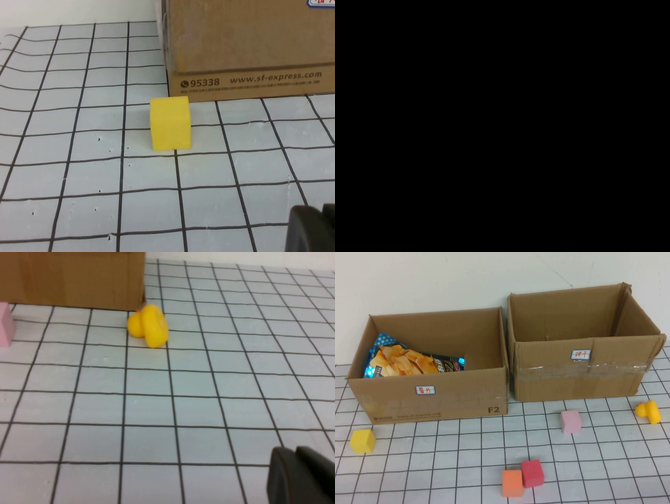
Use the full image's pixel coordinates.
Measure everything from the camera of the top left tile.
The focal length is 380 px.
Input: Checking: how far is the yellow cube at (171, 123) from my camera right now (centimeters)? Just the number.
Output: 33.1
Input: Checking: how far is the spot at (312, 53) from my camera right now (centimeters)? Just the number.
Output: 37.4
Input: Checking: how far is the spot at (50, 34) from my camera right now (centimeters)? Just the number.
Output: 54.2
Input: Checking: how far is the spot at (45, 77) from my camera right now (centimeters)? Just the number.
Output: 45.6
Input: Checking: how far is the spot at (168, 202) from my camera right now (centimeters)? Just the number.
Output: 30.2
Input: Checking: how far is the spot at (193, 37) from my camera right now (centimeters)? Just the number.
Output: 35.2
